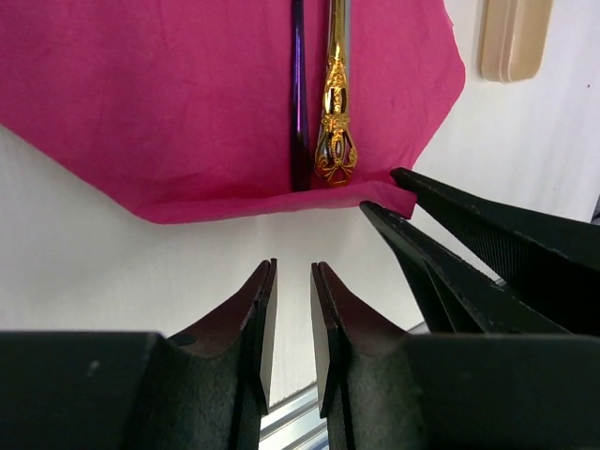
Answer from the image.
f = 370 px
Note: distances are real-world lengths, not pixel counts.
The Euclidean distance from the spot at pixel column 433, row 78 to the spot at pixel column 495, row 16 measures 6.2 cm.
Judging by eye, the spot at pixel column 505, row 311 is 11.8 cm from the camera.
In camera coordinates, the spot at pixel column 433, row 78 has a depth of 22.8 cm.
